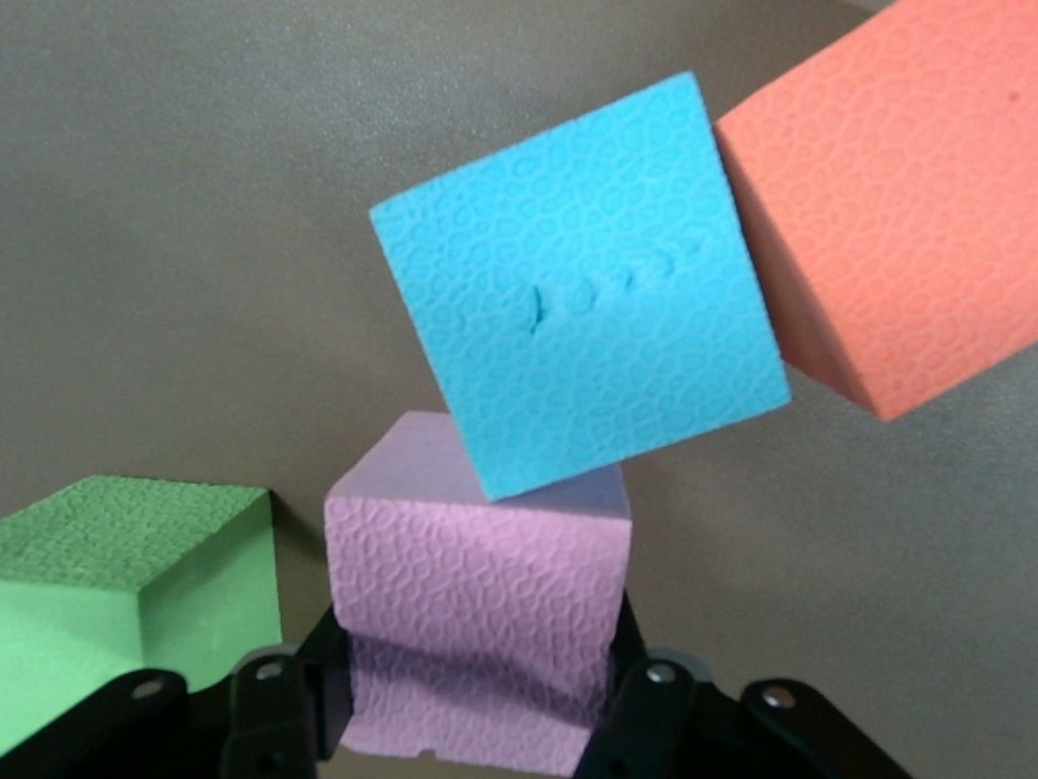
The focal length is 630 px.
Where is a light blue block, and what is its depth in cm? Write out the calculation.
Position in the image: (574, 271)
Endpoints: (428, 356), (740, 236)
Size in the image = √((740 − 428)² + (356 − 236)²) = 334 px
Physical size ≈ 5.8 cm
Depth = focal length × physical size ÷ size in the image = 630 × 5.8 ÷ 334 = 10.9 cm
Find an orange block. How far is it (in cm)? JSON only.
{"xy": [881, 163], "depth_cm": 10.0}
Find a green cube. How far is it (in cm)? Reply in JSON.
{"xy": [127, 575], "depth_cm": 14.6}
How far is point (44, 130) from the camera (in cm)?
17.6
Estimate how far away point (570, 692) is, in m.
0.13
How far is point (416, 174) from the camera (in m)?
0.17
